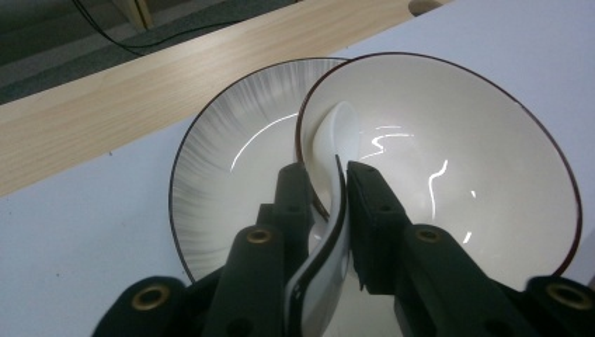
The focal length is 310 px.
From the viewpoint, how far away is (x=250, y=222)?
16.9 centimetres

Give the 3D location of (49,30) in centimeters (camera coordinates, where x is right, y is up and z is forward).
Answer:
(-98.4, 55.0, 119.9)

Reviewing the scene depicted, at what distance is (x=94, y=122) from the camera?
8.96 inches

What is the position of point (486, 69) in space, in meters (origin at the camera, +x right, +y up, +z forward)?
(0.166, 0.087, 0.266)

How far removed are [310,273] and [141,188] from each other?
0.477 ft

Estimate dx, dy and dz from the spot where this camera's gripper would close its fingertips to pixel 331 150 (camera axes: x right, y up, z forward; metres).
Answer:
(0.003, 0.014, 0.002)

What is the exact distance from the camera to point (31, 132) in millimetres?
218

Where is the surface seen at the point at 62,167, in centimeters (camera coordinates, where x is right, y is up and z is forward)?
(-16.1, 0.1, 20.7)

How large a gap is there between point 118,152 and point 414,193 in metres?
0.182

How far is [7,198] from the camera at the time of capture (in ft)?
0.552

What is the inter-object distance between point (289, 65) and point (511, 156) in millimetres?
136

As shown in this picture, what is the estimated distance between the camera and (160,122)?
23.4cm

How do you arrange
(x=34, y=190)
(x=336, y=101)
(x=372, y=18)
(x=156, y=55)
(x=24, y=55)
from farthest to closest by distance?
(x=24, y=55) > (x=372, y=18) > (x=156, y=55) > (x=34, y=190) > (x=336, y=101)

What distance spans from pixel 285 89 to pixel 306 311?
0.531 feet

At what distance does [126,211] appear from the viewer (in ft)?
0.560

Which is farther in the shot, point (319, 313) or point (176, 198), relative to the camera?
point (176, 198)

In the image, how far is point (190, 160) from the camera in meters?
0.162

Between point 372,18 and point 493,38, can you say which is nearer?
point 493,38

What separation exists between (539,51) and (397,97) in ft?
0.760

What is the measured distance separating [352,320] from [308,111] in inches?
4.12

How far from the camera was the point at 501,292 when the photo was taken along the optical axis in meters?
0.053

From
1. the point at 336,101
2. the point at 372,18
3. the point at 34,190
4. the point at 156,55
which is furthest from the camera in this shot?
the point at 372,18

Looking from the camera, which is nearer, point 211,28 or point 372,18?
point 372,18

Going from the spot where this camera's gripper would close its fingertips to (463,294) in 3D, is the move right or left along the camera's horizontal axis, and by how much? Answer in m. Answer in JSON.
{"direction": "right", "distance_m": 0.020}

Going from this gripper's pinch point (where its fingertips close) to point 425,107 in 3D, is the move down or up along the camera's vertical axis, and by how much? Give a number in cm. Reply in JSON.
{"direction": "up", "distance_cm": 4.0}

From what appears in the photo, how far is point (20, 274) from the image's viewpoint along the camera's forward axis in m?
0.150

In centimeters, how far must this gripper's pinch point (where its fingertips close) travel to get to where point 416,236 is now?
4.8
